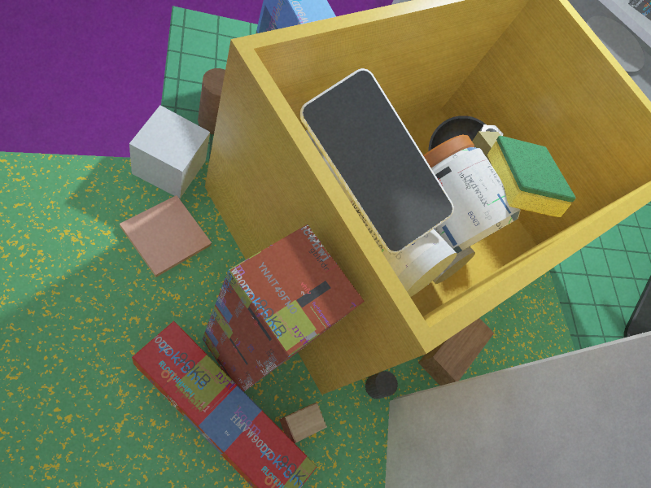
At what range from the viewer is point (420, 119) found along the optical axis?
2.250ft

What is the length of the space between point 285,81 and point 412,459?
0.355m

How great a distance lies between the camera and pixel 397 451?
47.0 cm

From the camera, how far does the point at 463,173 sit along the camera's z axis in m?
0.453

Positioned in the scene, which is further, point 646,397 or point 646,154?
point 646,154

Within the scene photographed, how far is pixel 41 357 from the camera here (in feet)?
1.412

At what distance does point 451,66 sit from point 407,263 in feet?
0.960

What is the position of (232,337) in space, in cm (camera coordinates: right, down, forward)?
(-7.3, 7.3, 38.0)

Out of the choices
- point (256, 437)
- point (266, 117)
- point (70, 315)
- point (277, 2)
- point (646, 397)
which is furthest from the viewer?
point (277, 2)

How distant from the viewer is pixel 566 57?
528 mm

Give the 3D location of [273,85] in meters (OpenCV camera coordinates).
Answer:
(-0.038, -0.114, 0.348)

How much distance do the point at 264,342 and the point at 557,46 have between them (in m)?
0.460

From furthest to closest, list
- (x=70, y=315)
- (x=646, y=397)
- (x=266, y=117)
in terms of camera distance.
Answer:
(x=70, y=315) > (x=266, y=117) > (x=646, y=397)

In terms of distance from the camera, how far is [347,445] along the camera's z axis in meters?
0.482

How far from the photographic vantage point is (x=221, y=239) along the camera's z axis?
526 mm

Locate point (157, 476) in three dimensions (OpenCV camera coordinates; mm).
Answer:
(-147, 203, 422)

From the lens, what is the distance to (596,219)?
398 millimetres

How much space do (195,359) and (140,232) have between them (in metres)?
0.149

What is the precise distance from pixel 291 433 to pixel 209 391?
0.086m

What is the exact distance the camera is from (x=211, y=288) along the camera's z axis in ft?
1.646

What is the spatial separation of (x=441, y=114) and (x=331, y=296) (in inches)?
18.65

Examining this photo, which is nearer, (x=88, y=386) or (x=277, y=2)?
(x=88, y=386)
